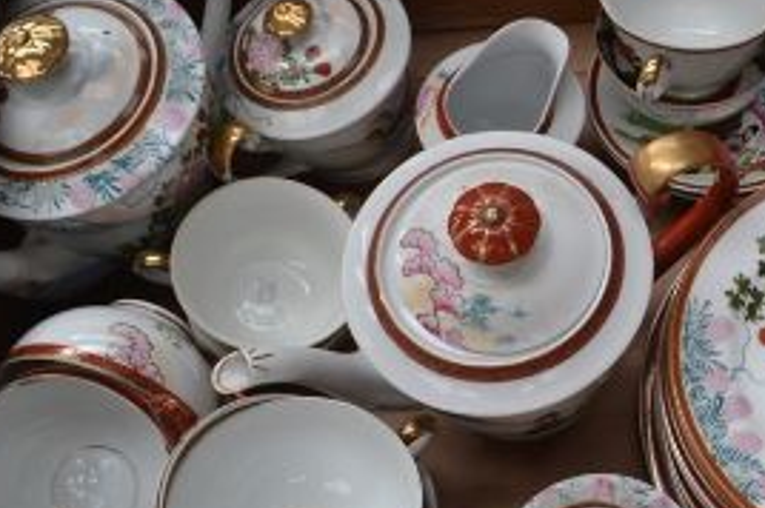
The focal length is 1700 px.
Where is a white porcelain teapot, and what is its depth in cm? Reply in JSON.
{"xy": [498, 281], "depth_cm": 64.7}
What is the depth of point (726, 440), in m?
0.706
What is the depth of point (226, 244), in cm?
77.9
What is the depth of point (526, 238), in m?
0.636
